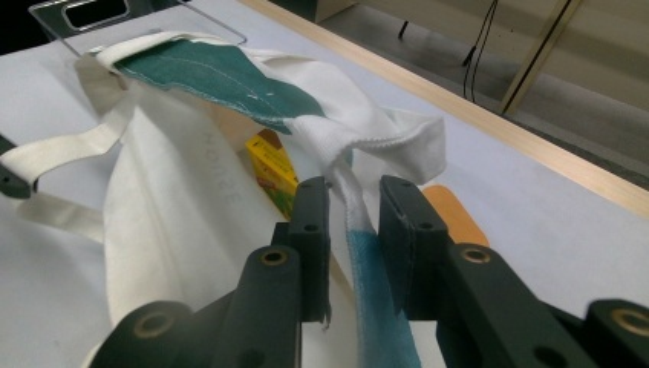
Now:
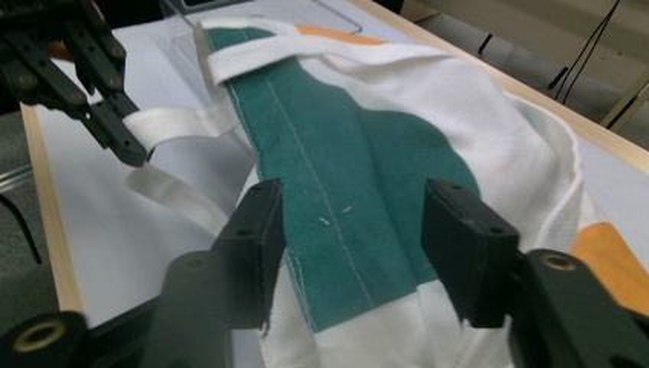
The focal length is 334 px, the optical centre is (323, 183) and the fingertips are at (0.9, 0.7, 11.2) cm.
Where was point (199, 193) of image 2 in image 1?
[103, 215]
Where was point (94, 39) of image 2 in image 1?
out of view
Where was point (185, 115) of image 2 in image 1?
[66, 142]
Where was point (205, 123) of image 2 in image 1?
[90, 143]
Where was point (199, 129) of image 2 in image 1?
[84, 151]
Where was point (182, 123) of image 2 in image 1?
[63, 150]
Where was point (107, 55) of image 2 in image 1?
out of view
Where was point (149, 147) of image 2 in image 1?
[31, 181]
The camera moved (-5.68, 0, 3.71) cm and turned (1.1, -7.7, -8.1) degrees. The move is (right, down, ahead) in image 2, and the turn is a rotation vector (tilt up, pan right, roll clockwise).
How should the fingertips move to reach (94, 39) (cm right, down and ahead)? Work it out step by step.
In image 1: out of view, so can't triangulate
Depth ~ 20.5 cm
Right of the camera ~ -14.3 cm
Down from the camera ~ -9.0 cm
From the fingertips = (right, down, depth) - fingertips = (-14.3, -9.0, 20.5) - (0.9, 0.7, 11.2) = (-15.2, -9.7, 9.3) cm
Between the fingers? no
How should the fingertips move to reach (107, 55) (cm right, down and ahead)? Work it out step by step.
In image 1: out of view, so can't triangulate
Depth ~ 20.8 cm
Right of the camera ~ -13.6 cm
Down from the camera ~ -8.0 cm
From the fingertips = (right, down, depth) - fingertips = (-13.6, -8.0, 20.8) - (0.9, 0.7, 11.2) = (-14.5, -8.7, 9.6) cm
Between the fingers? no
